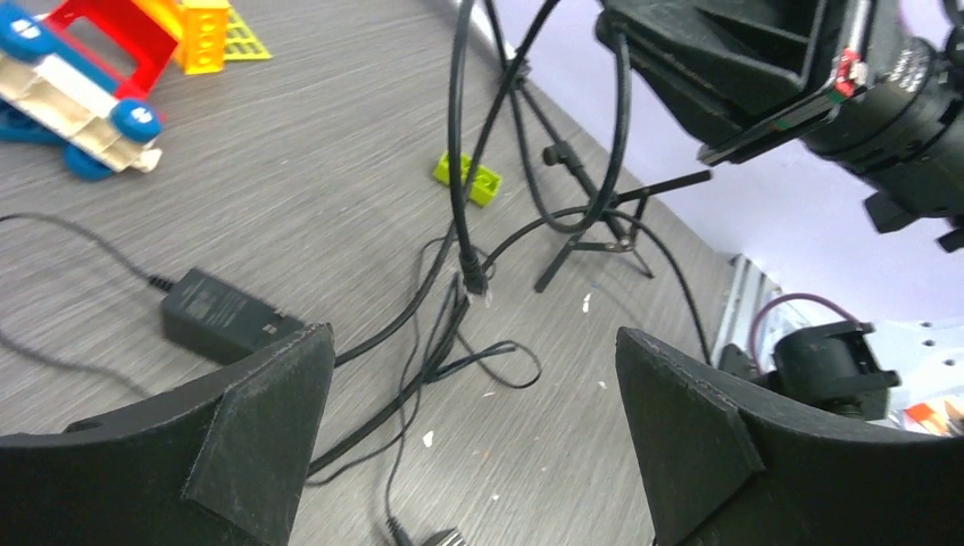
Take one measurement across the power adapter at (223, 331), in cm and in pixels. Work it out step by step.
Real span ≈ 4.5 cm
Edge pixels: (210, 358), (243, 293)
Span in pixels = √((243 - 210)² + (358 - 293)²) = 73 px
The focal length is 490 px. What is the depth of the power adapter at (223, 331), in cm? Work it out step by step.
Depth = focal length · real span / span in pixels = 490 · 4.5 / 73 = 30.2 cm
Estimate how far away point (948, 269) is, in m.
0.60
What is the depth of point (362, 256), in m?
0.40
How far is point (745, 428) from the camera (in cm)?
7.7
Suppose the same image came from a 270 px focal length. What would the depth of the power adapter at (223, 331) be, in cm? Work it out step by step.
Depth = focal length · real span / span in pixels = 270 · 4.5 / 73 = 16.6 cm
